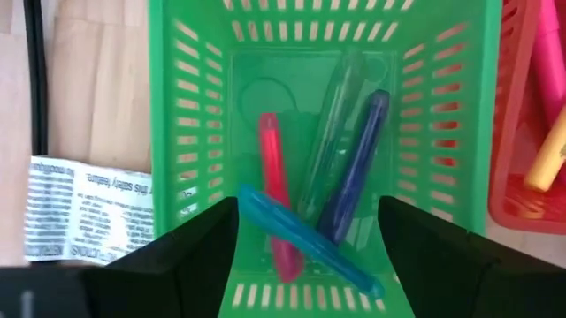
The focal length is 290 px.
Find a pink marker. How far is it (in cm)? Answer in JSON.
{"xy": [272, 168], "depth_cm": 14.7}
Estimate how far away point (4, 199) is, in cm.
16.0
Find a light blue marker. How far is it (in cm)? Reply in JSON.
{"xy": [305, 240], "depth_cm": 13.4}
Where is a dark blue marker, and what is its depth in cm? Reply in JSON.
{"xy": [361, 159], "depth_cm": 14.2}
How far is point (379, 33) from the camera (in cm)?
13.2
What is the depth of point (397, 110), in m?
0.145
